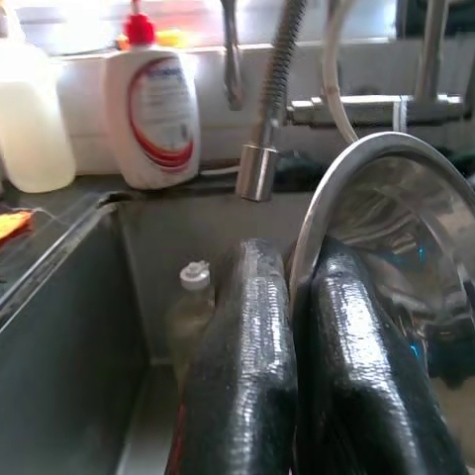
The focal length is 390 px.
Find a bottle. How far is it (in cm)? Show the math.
Position in the image: (152, 128)
Opposite edges: (105, 97), (193, 90)
Apparent size = √((193 - 105)² + (97 - 90)²) = 88 px
Actual size ≈ 8.6 cm
Distance from the camera = focal length · actual size / apparent size = 390 · 8.6 / 88 = 38.1 cm
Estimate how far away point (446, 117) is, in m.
0.393
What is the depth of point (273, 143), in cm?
24.6
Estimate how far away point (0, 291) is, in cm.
25.4
